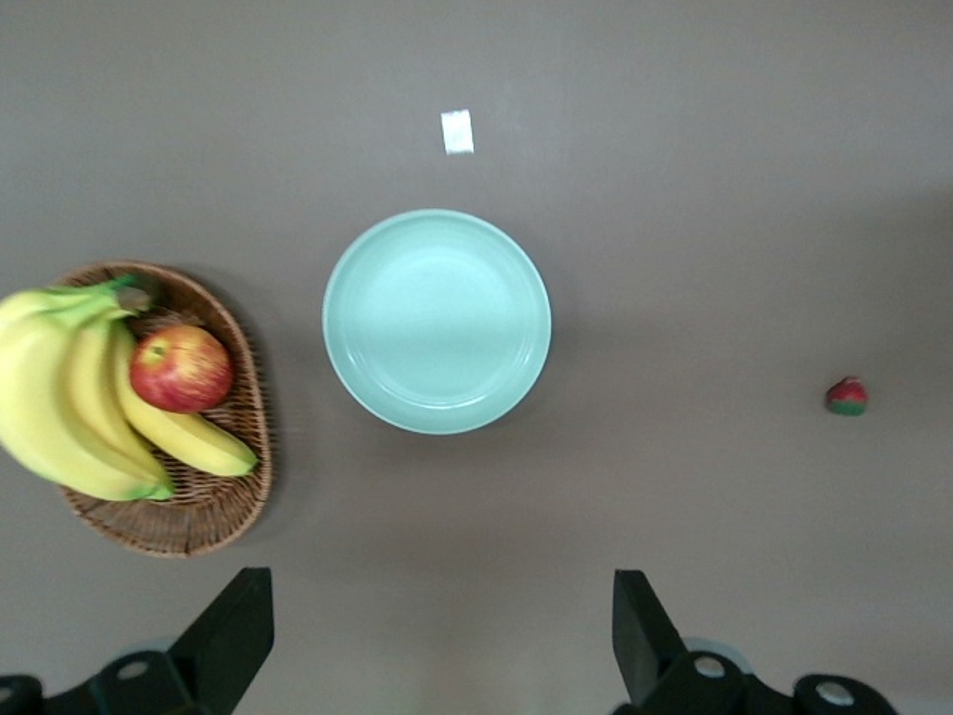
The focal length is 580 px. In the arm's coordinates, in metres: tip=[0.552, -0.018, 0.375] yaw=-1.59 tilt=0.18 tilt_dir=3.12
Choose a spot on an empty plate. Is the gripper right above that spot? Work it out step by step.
Empty plate: pixel (438, 321)
Spot straight below the gripper: (469, 324)
Error right in the image ≈ -0.028 m
Error up in the image ≈ 0.003 m
Image right, in the arm's axes = (cos(yaw), sin(yaw)) = (cos(-1.59), sin(-1.59)) = (-0.019, -1.000)
Image up, in the arm's axes = (-sin(yaw), cos(yaw)) = (1.000, -0.019)
Move = error right * image right + error up * image up = -0.028 * (-0.019, -1.000) + 0.003 * (1.000, -0.019) = (0.004, 0.028) m
New position = tip + move = (0.552, -0.018) + (0.004, 0.028) = (0.556, 0.010) m
Distance to move = sqrt(0.004^2 + 0.028^2) = 0.028 m
Lined up (within 0.02 m)? 0.028 >= 0.02, so no
